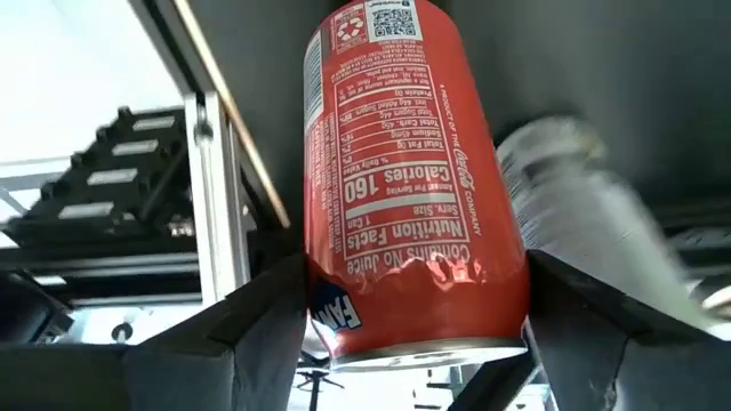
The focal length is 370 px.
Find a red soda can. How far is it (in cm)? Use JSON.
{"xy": [399, 171], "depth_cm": 9.1}
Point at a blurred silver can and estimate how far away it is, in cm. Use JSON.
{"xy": [594, 217], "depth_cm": 14.8}
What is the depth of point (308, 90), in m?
0.123
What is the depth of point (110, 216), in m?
0.273
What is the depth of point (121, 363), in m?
0.037
